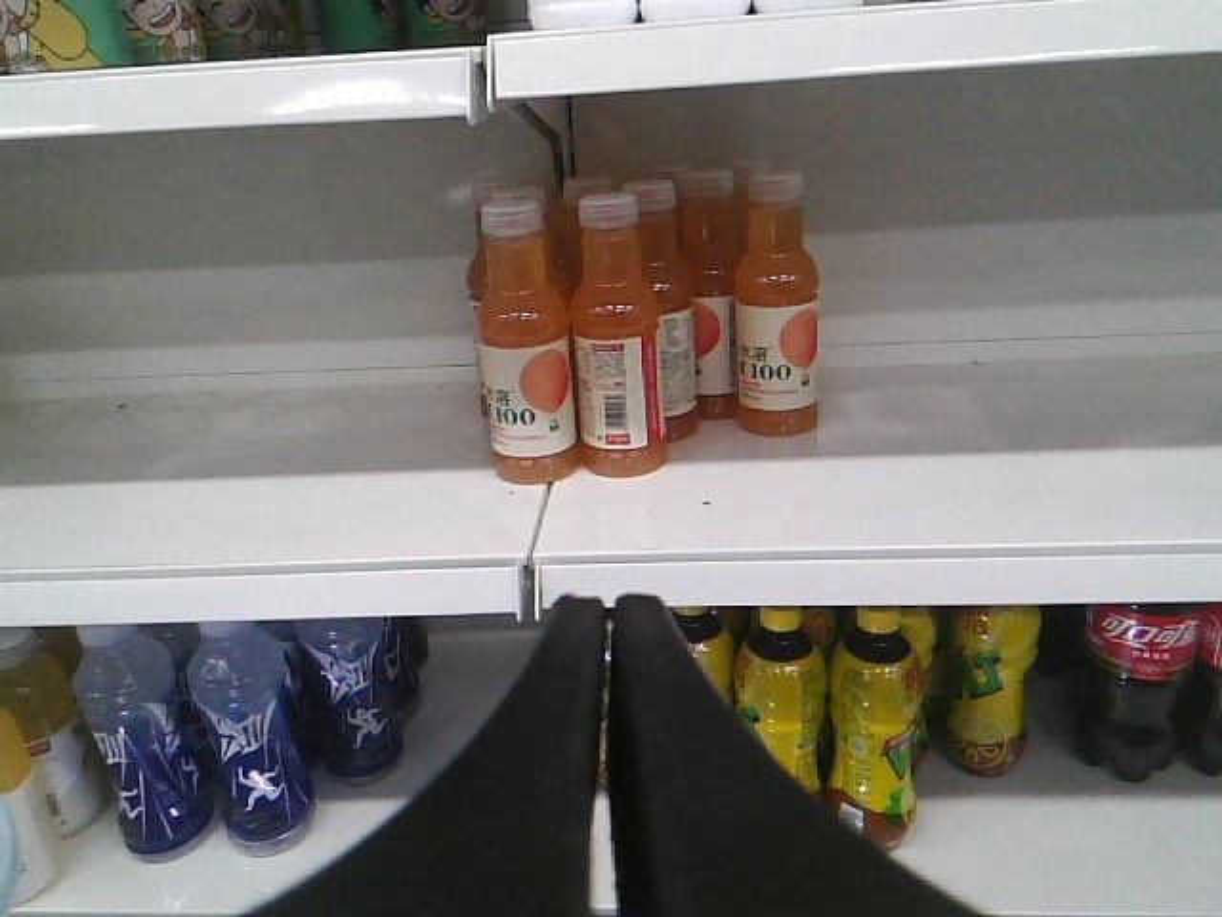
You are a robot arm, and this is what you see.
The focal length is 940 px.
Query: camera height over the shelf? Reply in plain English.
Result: It's 30.2 cm up.
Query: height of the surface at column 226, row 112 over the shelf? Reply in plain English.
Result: Its height is 27.2 cm.
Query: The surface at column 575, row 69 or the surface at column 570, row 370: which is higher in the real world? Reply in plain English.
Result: It's the surface at column 575, row 69.
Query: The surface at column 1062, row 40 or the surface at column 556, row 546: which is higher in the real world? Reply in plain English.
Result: It's the surface at column 1062, row 40.
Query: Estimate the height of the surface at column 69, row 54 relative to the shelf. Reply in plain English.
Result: Its height is 30.4 cm.
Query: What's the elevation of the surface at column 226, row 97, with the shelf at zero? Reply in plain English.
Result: Its height is 27.8 cm.
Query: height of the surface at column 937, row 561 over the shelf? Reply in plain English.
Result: It's 0.0 cm up.
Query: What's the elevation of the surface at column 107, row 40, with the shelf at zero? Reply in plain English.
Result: It's 31.0 cm up.
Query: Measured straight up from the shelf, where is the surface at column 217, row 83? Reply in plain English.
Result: Its height is 28.5 cm.
